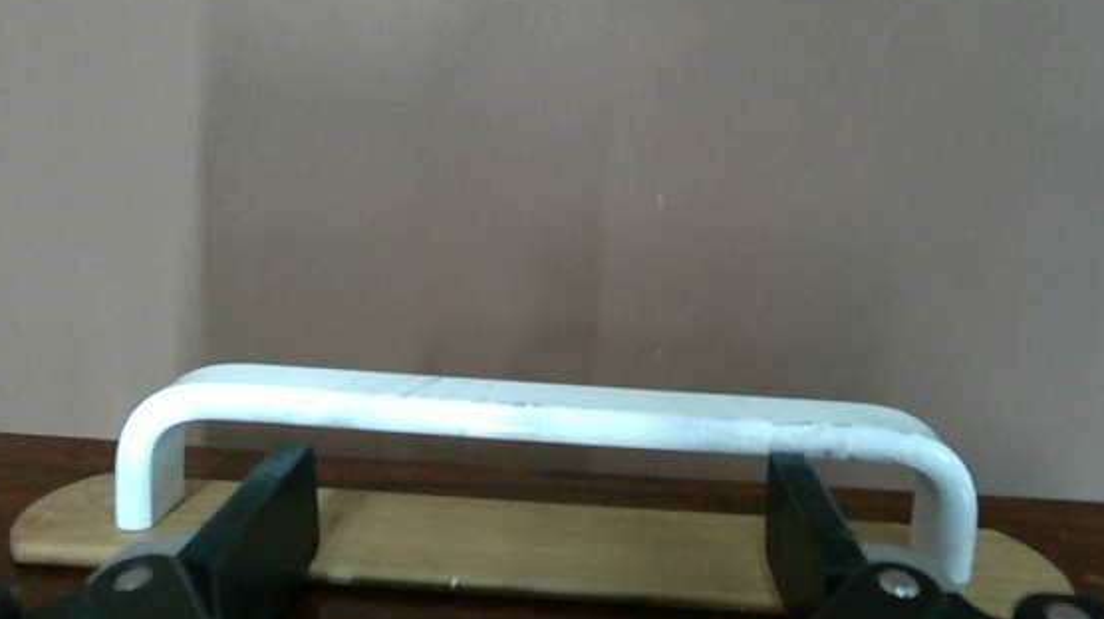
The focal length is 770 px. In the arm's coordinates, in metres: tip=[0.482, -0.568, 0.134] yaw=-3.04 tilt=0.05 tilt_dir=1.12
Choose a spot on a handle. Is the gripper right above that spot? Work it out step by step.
Handle: at (543, 409)
Where the gripper would land: (572, 310)
Error right in the image: about 0.004 m
Error up in the image: about 0.025 m, after correcting for the viewing angle (in raw pixels, the point is below the landing spot)
Image right, in the arm's axes = (cos(yaw), sin(yaw)) = (cos(-3.04), sin(-3.04)) = (-0.995, -0.101)
Image up, in the arm's axes = (-sin(yaw), cos(yaw)) = (0.101, -0.995)
Move = error right * image right + error up * image up = 0.004 * (-0.995, -0.101) + 0.025 * (0.101, -0.995) = (-0.001, -0.025) m
Target = tip + move = (0.482, -0.568) + (-0.001, -0.025) = (0.481, -0.593) m
Length of the move = sqrt((-0.001)^2 + (-0.025)^2) = 0.025 m
Lined up (within 0.02 m)? 0.025 >= 0.02, so no
